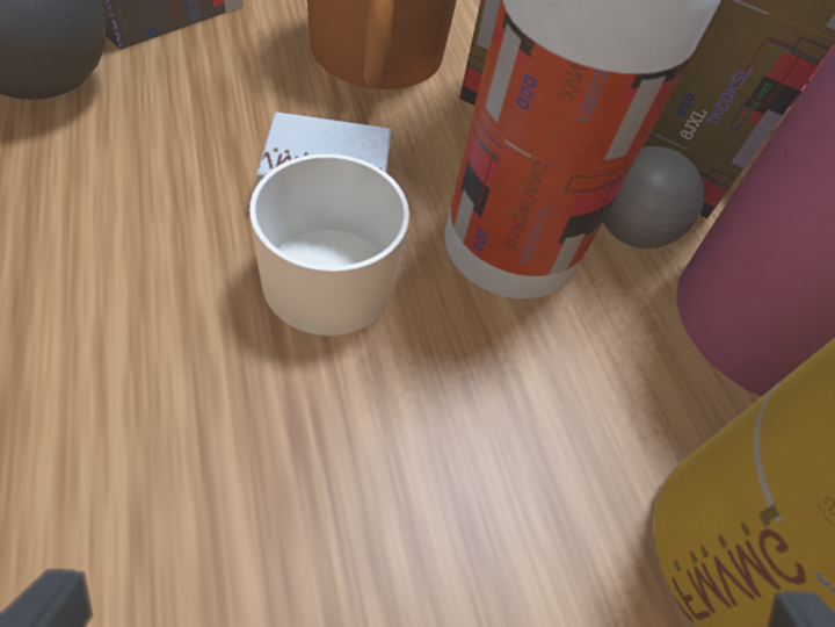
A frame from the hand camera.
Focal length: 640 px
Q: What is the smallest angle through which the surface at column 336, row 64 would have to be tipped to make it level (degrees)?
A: 87
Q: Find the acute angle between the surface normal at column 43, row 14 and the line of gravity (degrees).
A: 63
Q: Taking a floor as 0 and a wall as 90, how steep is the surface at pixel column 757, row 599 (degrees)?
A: 90
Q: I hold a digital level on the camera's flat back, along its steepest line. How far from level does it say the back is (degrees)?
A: 35
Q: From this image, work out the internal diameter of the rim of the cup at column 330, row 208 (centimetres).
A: 5.1
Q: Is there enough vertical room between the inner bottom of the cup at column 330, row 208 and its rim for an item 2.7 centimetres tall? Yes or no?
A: Yes
